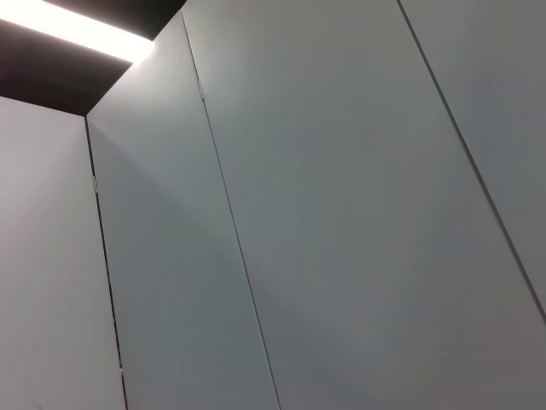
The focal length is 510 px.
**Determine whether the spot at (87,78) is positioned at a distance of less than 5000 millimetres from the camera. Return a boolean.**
true

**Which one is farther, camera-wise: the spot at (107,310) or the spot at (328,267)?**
the spot at (107,310)

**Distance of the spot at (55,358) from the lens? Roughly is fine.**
~930 millimetres

